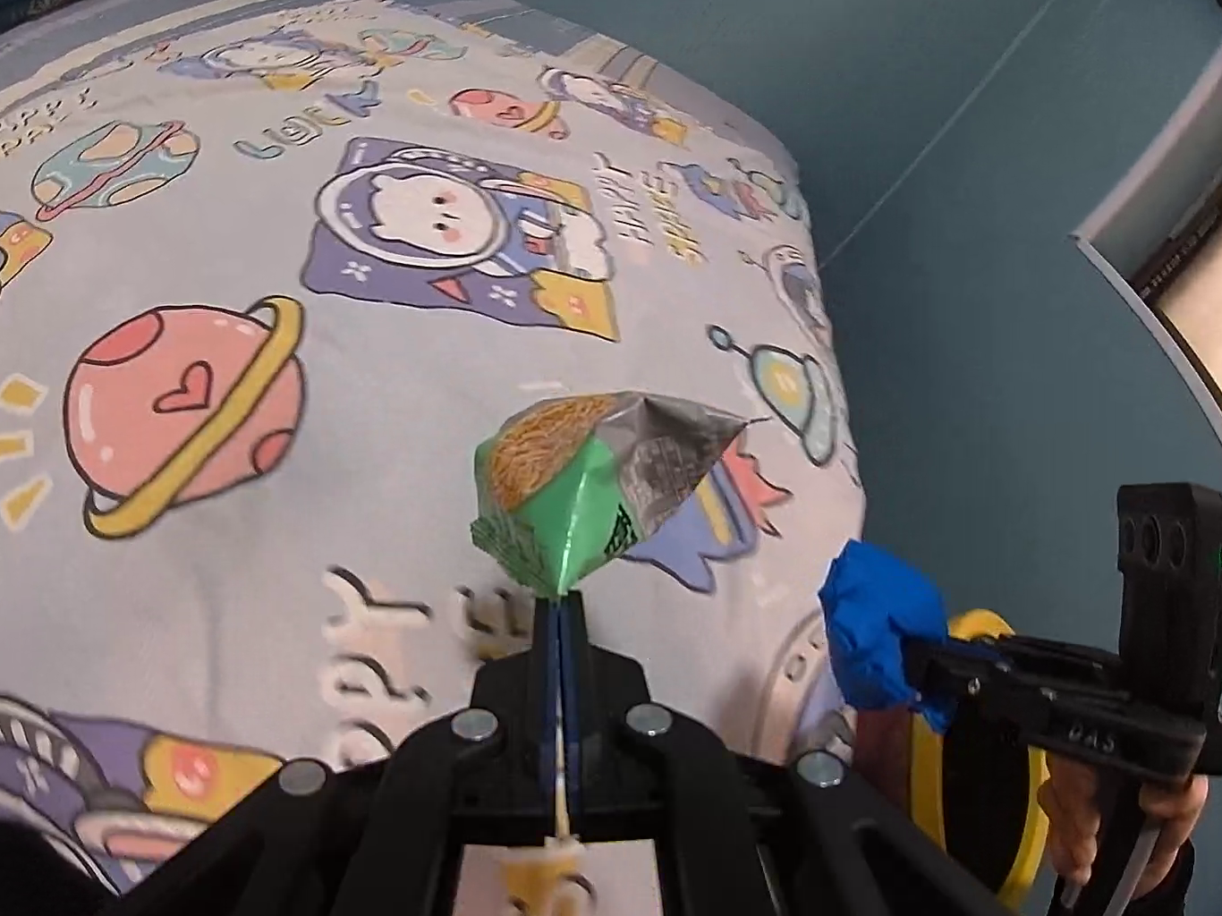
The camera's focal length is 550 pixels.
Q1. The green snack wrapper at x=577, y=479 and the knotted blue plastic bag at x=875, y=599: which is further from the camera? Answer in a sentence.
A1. Comparing how far the green snack wrapper at x=577, y=479 and the knotted blue plastic bag at x=875, y=599 are from the camera, the farther is the knotted blue plastic bag.

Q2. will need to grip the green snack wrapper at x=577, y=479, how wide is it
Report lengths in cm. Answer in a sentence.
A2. In reality, the green snack wrapper at x=577, y=479 is 5.8 cm wide.

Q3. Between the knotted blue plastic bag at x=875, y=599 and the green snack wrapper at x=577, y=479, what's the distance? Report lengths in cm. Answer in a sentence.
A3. From the knotted blue plastic bag at x=875, y=599 to the green snack wrapper at x=577, y=479 it is 12.7 cm.

